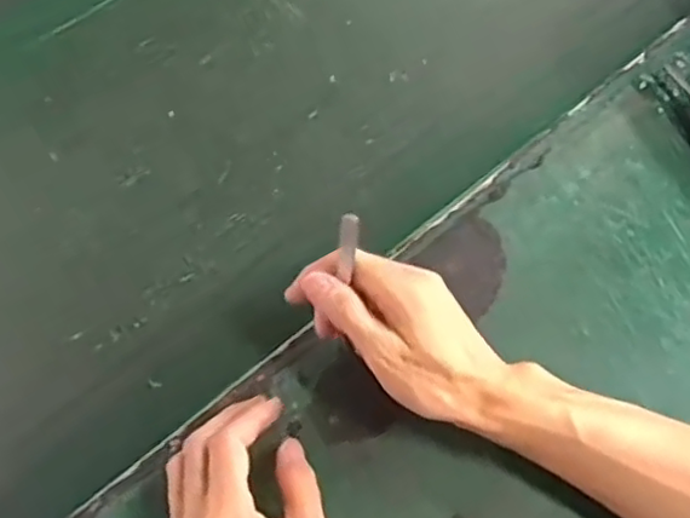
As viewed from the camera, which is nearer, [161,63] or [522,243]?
[522,243]

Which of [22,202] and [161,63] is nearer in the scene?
[161,63]

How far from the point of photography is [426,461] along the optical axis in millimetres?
449

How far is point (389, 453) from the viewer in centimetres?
45.0

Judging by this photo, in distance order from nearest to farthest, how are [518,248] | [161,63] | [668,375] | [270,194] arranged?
1. [668,375]
2. [518,248]
3. [270,194]
4. [161,63]

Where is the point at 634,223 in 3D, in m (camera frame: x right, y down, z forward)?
(0.203, -0.025, 0.504)

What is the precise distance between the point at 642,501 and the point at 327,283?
0.205m

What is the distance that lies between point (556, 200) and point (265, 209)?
21.3 centimetres

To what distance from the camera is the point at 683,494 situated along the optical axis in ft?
1.240

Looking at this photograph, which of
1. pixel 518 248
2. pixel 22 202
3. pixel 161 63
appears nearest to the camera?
pixel 518 248

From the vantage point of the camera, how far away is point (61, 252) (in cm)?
74.4

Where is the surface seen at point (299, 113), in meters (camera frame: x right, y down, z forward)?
(-0.036, -0.118, 0.594)

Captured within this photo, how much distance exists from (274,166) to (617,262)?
26.4 centimetres

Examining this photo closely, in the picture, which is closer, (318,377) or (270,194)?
(318,377)

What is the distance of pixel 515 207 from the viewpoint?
51.7 centimetres

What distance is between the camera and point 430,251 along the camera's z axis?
0.514 m

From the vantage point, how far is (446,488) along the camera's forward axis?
0.443 m

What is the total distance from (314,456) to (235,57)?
1.111 ft

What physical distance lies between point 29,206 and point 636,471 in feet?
1.940

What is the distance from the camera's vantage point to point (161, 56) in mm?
626

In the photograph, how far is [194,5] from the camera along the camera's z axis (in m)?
0.651

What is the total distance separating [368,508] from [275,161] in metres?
0.268

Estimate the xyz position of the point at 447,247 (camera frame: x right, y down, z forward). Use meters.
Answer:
(0.072, -0.008, 0.514)
